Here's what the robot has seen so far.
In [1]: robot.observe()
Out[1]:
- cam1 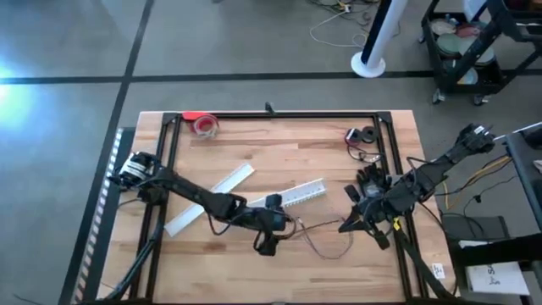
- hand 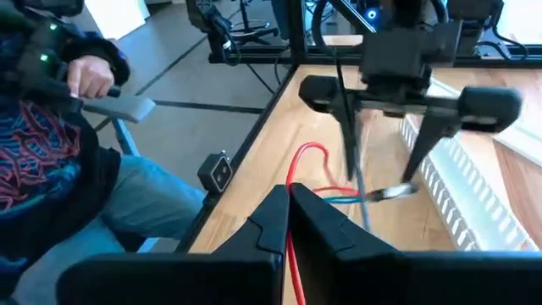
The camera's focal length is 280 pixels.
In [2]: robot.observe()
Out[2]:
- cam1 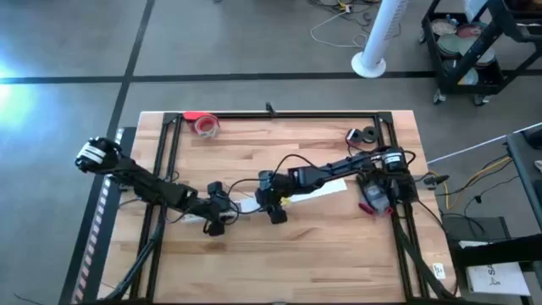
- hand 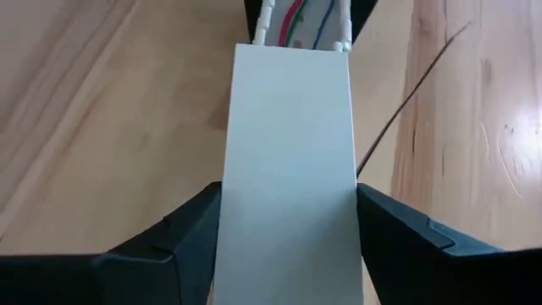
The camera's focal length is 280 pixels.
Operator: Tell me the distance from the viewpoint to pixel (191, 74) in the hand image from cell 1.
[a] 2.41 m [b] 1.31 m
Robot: [a] 2.41 m
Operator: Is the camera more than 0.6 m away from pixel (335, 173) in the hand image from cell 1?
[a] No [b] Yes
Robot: [a] No
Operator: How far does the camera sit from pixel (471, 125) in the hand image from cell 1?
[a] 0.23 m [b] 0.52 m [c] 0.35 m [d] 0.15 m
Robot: [a] 0.23 m
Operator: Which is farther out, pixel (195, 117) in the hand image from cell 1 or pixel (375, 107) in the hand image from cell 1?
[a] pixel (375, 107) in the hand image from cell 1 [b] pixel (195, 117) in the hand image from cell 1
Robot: [b] pixel (195, 117) in the hand image from cell 1
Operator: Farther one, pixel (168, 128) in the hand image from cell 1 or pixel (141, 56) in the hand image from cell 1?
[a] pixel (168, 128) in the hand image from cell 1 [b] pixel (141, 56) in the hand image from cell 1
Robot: [b] pixel (141, 56) in the hand image from cell 1
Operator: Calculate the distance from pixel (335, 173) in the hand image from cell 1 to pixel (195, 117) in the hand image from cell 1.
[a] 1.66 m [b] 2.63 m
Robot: [a] 1.66 m
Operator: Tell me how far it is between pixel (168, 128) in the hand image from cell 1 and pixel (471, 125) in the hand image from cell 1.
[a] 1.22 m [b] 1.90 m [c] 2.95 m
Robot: [b] 1.90 m
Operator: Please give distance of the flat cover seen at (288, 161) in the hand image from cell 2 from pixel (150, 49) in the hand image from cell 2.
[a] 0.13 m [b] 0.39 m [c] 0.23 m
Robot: [a] 0.13 m
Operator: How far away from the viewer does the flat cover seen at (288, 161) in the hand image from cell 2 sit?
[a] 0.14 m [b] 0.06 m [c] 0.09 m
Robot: [c] 0.09 m
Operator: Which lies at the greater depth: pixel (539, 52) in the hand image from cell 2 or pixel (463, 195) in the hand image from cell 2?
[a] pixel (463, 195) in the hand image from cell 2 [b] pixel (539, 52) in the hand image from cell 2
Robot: [b] pixel (539, 52) in the hand image from cell 2
